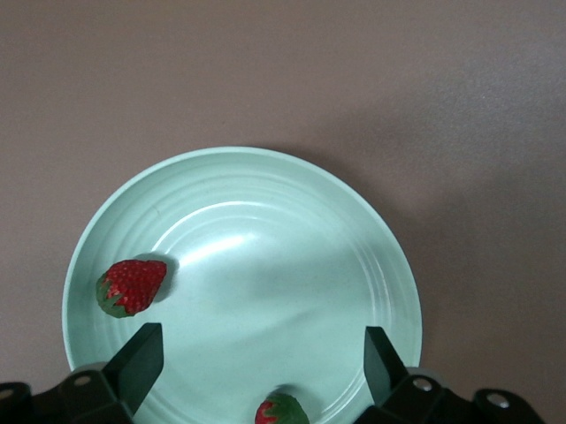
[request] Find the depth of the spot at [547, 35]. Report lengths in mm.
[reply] 184 millimetres.
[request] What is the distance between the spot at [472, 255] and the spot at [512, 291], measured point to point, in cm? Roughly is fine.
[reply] 3 centimetres.
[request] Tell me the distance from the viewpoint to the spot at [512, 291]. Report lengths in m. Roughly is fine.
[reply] 0.20 metres.
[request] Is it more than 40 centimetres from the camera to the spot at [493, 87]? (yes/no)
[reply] No.
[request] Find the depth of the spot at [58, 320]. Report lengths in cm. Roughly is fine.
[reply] 22 centimetres.
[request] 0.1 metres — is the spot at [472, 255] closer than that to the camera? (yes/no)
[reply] No.
